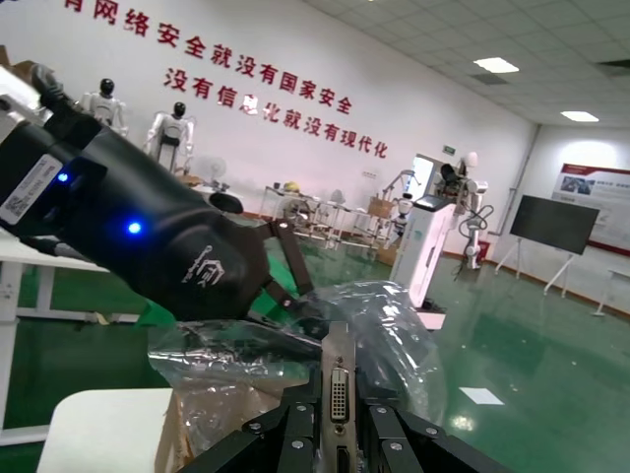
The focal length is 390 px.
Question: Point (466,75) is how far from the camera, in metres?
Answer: 6.17

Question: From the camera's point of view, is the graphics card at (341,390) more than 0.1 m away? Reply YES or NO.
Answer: YES

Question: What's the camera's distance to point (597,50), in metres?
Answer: 4.51

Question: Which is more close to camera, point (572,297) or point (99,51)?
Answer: point (99,51)

